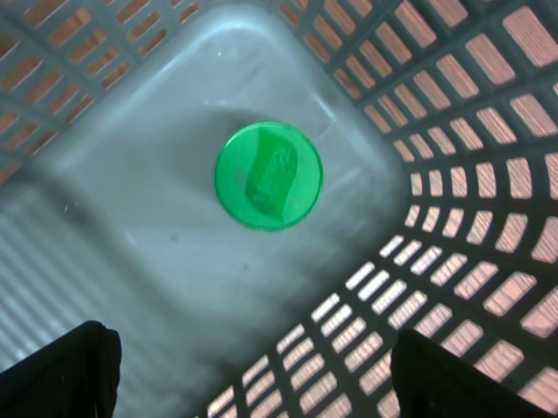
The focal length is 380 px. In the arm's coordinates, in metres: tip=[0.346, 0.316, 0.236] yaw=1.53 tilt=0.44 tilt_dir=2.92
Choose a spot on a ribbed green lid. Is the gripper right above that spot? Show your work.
Ribbed green lid: at (267, 168)
Going straight down, the gripper lands at: (230, 244)
Offset right in the image: about 0.019 m
Offset up in the image: about 0.055 m
Image right, in the arm's axes = (cos(yaw), sin(yaw)) = (cos(1.53), sin(1.53)) = (0.041, 0.999)
Image up, in the arm's axes = (-sin(yaw), cos(yaw)) = (-0.999, 0.041)
Move = offset right * image right + offset up * image up = 0.019 * (0.041, 0.999) + 0.055 * (-0.999, 0.041) = (-0.054, 0.021) m
Target = tip + move = (0.346, 0.316) + (-0.054, 0.021) = (0.292, 0.337) m
Distance to move = sqrt((-0.054)^2 + 0.021^2) = 0.058 m
Lined up (within 0.02 m)? 0.058 >= 0.02, so no
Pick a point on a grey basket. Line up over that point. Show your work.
Grey basket: at (71, 236)
Going straight down, the gripper lands at: (230, 244)
Offset right in the image: about -0.126 m
Offset up in the image: about 0.006 m
Image right, in the arm's axes = (cos(yaw), sin(yaw)) = (cos(1.53), sin(1.53)) = (0.041, 0.999)
Image up, in the arm's axes = (-sin(yaw), cos(yaw)) = (-0.999, 0.041)
Move = offset right * image right + offset up * image up = -0.126 * (0.041, 0.999) + 0.006 * (-0.999, 0.041) = (-0.011, -0.126) m
Target = tip + move = (0.346, 0.316) + (-0.011, -0.126) = (0.335, 0.190) m
Distance to move = sqrt((-0.011)^2 + (-0.126)^2) = 0.126 m
Lined up before the move (within 0.02 m)? 0.126 >= 0.02, so no
